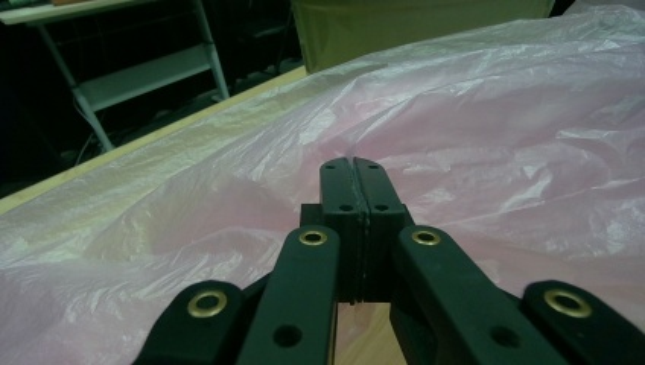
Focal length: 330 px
lens-to-spot at pixel <298, 253> distance - 2.8 inches
straight-line distance the spot at pixel <533, 315> to the spot at pixel <212, 81> - 94.9 inches
the spot at pixel <212, 81> or the spot at pixel <396, 219> in front - the spot at pixel <396, 219>
farther item, the spot at pixel <227, 63> vs the spot at pixel <236, 298> - the spot at pixel <227, 63>
farther from lens, the spot at pixel <533, 315> or the spot at pixel <95, 99> - the spot at pixel <95, 99>
